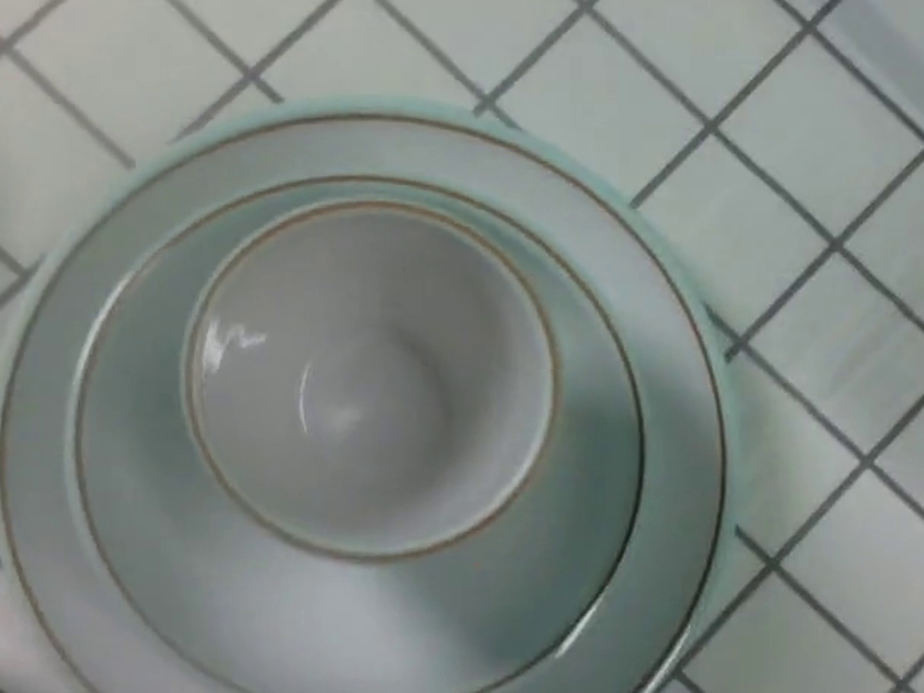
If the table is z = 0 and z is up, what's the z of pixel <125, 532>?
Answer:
0.044 m.
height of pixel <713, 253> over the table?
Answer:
0.000 m.
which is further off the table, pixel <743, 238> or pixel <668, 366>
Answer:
Pixel <668, 366>.
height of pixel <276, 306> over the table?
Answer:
0.083 m.
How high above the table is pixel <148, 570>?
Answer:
0.042 m.
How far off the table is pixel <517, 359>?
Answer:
0.081 m.
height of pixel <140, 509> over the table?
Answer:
0.038 m.
